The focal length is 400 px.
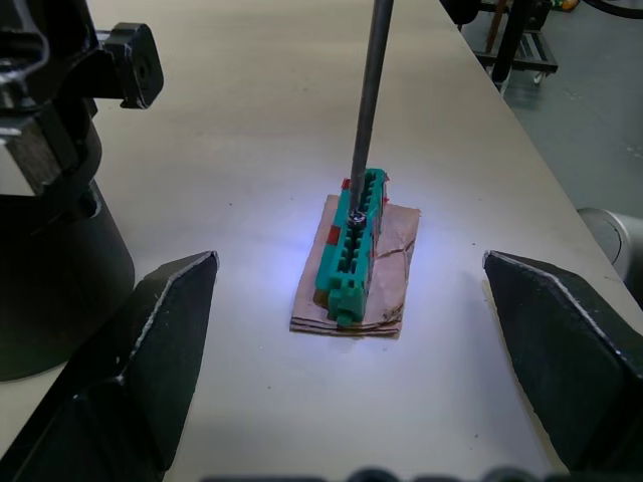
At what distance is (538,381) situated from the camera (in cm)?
7.7

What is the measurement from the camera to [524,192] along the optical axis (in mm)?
130

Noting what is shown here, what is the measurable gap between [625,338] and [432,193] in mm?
76

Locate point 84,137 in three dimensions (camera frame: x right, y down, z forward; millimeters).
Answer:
(-42, -18, 69)

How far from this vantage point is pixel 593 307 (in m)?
0.067

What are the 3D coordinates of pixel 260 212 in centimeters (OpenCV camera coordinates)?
(-1.8, -0.8, 12.0)

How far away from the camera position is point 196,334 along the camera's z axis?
0.086 meters

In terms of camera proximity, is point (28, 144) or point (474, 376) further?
point (474, 376)

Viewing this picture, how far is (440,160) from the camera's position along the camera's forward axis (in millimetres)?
141

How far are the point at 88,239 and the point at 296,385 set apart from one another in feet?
0.174

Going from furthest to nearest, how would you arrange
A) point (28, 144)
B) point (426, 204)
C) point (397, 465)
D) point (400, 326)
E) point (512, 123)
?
1. point (512, 123)
2. point (426, 204)
3. point (400, 326)
4. point (397, 465)
5. point (28, 144)

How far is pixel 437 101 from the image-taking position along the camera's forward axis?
0.170 m

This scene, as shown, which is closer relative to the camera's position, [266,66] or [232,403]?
[232,403]

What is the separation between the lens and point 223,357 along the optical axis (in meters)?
0.088

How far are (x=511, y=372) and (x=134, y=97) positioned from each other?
9.5 cm

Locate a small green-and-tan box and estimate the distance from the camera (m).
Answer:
(358, 257), 0.094 m

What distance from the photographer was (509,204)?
12.6cm

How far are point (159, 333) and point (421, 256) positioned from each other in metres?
0.072
